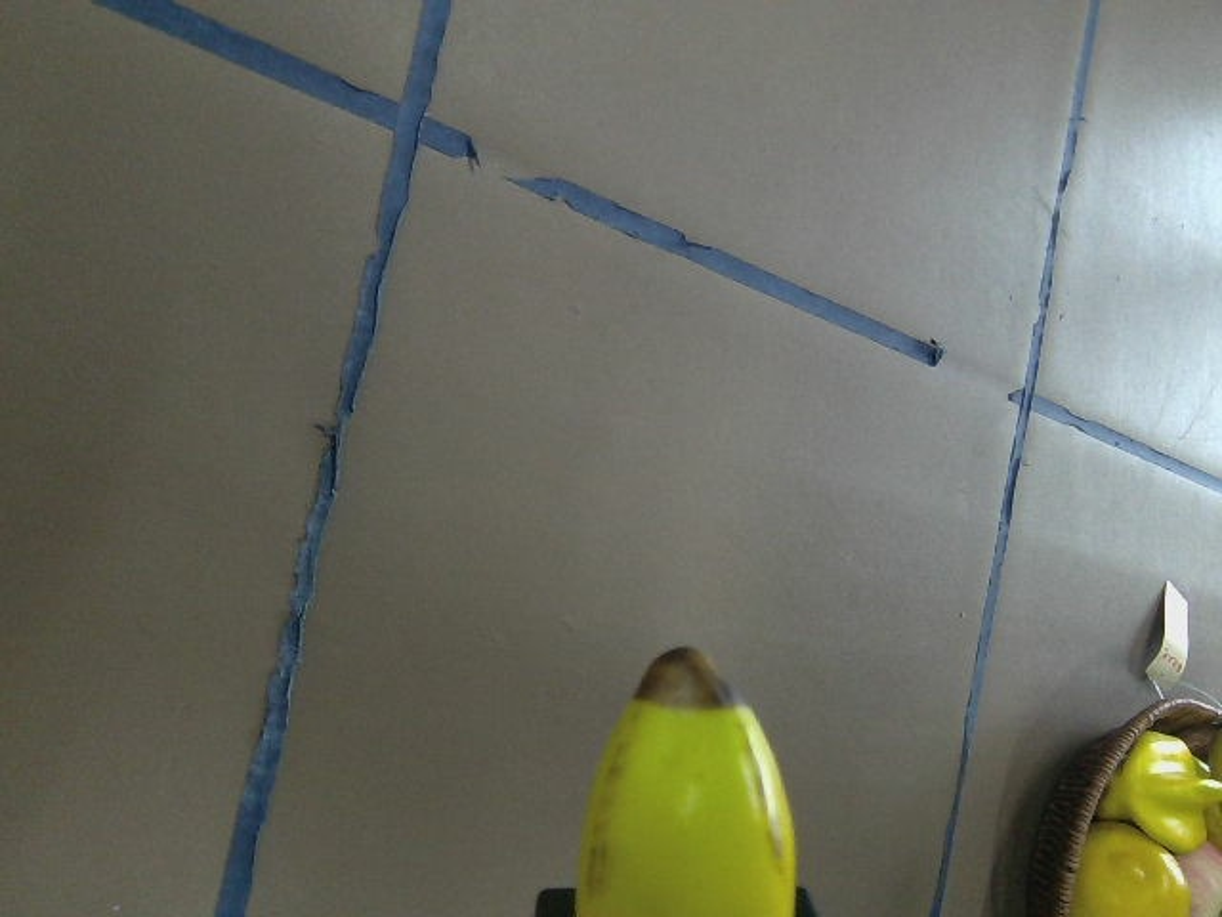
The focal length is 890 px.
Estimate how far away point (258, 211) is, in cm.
28.1
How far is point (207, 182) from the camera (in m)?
0.27
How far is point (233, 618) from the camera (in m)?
0.28
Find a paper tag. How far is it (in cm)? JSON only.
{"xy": [1165, 669], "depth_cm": 63.2}
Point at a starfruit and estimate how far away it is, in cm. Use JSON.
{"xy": [1159, 791], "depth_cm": 52.5}
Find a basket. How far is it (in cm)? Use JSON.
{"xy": [1194, 721], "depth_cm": 59.9}
